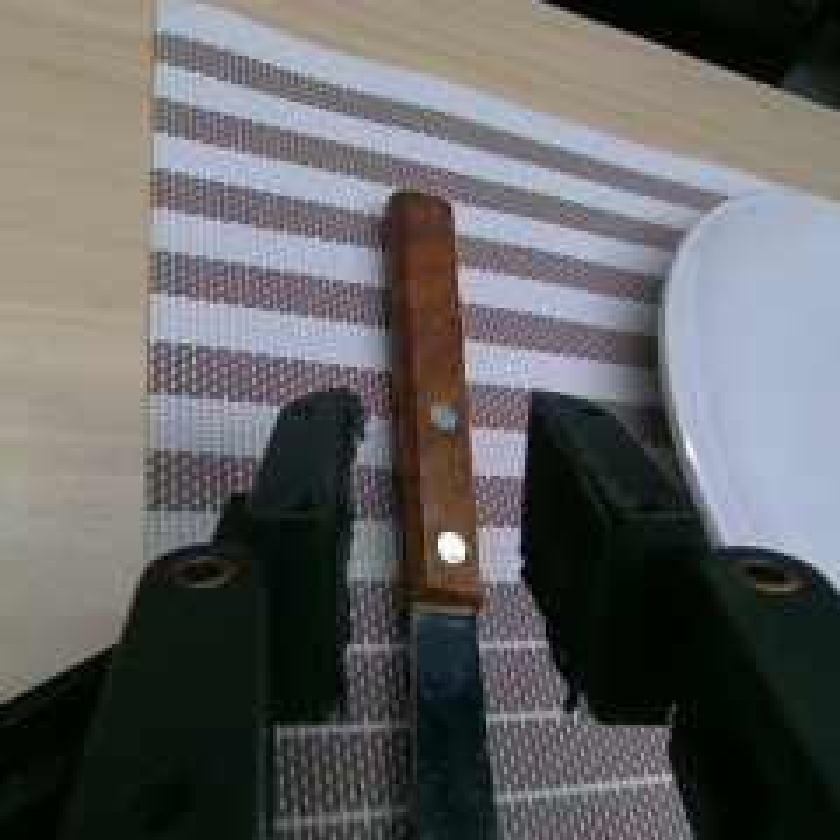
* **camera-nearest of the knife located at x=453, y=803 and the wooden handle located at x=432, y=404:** the knife
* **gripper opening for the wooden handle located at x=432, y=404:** 0.5in
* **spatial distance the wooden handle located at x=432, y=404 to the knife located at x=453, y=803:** 2.7in
